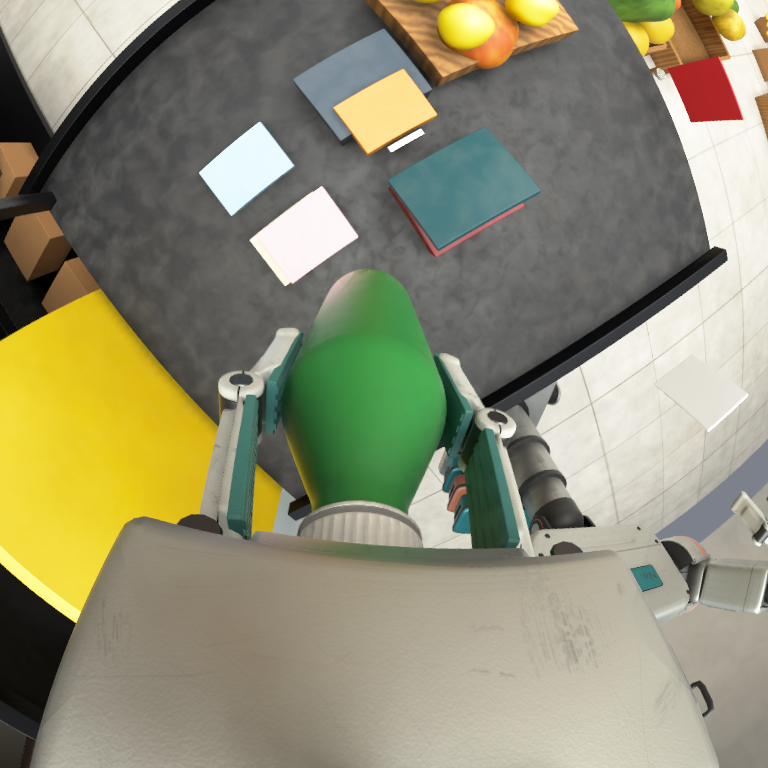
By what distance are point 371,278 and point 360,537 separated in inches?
7.41

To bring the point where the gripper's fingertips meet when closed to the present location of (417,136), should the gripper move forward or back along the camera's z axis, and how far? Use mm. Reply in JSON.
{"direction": "forward", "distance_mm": 256}

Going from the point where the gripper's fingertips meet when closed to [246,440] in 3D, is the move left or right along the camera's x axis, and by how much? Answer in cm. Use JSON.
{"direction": "left", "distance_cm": 3.0}

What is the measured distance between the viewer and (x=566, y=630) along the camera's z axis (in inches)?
1.63

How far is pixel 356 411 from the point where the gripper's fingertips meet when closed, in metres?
0.065

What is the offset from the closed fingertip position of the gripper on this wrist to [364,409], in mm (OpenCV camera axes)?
(2, 11, -63)

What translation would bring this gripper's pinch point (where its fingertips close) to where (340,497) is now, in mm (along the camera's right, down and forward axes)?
(-3, 33, -84)

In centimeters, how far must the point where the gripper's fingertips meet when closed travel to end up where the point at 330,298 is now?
6.7

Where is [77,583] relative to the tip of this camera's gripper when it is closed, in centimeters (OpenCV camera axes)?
(-36.4, 24.6, 9.8)

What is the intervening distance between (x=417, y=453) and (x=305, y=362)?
5.4cm

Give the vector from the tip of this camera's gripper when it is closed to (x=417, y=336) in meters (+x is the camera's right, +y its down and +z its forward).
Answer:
(0.023, -0.018, -0.014)

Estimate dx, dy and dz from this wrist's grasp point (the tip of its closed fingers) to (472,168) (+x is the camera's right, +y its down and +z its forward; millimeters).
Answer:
(129, -290, 243)

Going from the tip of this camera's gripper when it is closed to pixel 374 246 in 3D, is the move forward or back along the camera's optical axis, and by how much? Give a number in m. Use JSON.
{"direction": "forward", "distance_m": 0.379}

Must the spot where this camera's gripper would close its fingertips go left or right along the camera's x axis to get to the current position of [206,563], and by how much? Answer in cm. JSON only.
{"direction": "left", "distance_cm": 1.7}

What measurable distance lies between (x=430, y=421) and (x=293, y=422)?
0.048m

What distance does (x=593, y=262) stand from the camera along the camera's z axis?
573 millimetres

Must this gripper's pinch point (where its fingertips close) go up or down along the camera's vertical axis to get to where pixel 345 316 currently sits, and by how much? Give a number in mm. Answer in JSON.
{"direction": "up", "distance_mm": 26}

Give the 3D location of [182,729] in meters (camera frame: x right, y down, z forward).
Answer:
(-0.022, 0.038, 0.021)

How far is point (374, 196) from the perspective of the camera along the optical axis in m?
0.512

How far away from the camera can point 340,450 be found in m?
0.100
